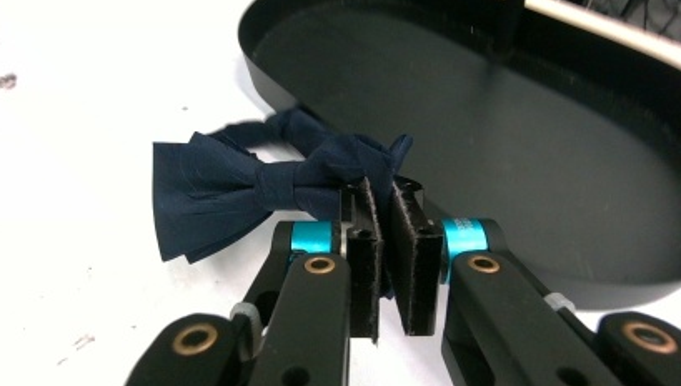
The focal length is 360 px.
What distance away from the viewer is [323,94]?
9.30 inches

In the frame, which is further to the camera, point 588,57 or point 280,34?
point 280,34

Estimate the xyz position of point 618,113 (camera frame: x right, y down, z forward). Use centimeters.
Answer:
(15.8, -4.5, 20.4)

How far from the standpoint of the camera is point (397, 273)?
0.296ft

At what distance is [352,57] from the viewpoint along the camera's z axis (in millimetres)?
257

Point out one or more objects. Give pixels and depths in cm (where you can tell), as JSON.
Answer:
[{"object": "black oval tray", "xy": [523, 153], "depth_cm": 19.5}, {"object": "dark navy bow tie", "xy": [230, 182]}]

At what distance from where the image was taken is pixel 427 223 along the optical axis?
0.08 metres

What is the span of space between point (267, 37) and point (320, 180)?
0.671 ft

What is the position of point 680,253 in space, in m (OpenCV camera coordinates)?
(0.147, 0.026, 0.156)

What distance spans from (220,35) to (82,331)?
9.05 inches

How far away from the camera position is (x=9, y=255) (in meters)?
0.18

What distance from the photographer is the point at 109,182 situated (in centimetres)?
20.6

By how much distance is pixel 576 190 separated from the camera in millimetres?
179

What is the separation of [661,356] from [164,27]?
35.9cm

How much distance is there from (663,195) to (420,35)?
17.9 cm

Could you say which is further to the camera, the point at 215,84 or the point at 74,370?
the point at 215,84

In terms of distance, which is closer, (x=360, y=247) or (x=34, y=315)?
(x=360, y=247)

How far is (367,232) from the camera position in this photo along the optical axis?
81mm
